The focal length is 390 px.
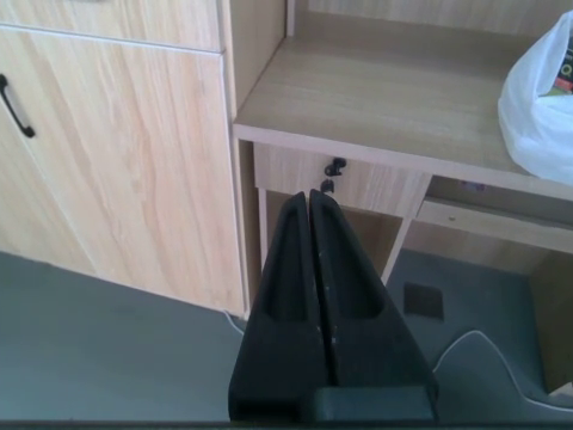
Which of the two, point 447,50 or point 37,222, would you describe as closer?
point 447,50

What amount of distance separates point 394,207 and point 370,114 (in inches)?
6.38

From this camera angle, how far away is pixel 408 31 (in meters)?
0.829

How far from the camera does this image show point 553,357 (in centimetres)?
102.8

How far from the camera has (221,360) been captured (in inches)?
38.01

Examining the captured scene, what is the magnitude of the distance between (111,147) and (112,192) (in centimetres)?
11.9

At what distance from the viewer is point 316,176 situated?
65.8 centimetres

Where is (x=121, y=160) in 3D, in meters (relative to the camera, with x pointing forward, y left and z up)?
(0.695, 0.300, 0.098)

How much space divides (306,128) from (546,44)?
1.183 ft

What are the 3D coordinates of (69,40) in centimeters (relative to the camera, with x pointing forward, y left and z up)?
(54.7, 31.1, 25.1)

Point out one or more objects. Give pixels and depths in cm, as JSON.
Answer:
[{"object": "bag", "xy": [572, 114], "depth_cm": 51.5}]

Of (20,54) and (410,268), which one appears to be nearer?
(20,54)

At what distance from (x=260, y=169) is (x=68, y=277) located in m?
0.730

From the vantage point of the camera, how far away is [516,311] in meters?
1.148

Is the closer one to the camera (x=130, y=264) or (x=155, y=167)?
(x=155, y=167)

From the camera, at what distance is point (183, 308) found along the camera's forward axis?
1.039m

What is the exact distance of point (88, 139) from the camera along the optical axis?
0.672 meters

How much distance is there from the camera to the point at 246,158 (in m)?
0.681
